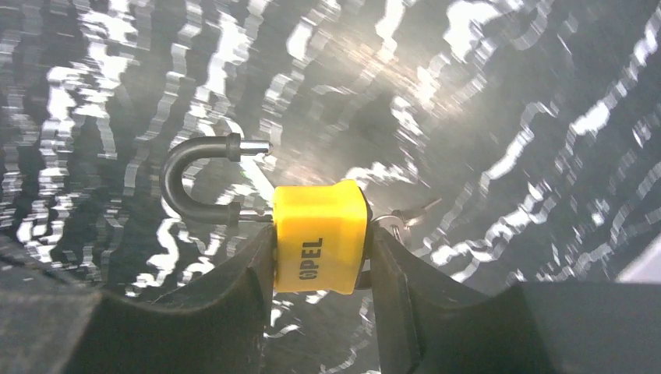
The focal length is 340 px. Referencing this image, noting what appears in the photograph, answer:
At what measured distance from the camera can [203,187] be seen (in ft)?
1.067

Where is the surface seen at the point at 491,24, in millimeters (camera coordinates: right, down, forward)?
(123, -127, 257)

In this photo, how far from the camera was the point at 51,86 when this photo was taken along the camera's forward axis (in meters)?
0.317

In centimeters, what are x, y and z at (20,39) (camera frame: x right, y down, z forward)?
(-28.5, -13.9, 30.8)

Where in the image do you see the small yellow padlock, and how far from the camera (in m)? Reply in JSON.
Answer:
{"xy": [319, 234], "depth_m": 0.132}

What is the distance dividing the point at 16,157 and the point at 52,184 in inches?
1.72

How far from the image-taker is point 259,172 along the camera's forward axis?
0.313 m

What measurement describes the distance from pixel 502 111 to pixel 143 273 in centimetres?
38.5

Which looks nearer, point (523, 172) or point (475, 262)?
point (523, 172)

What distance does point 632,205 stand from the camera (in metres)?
0.280

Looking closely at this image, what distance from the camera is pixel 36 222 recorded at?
0.363 meters

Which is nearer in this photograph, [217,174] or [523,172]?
[523,172]

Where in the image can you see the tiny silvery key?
(408, 214)

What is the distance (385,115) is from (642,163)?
0.690ft

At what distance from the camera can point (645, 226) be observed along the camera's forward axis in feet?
0.928

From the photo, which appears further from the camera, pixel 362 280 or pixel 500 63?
pixel 500 63

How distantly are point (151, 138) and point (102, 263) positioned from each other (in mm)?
160

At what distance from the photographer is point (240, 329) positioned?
0.266ft

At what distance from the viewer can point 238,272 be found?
0.301 ft
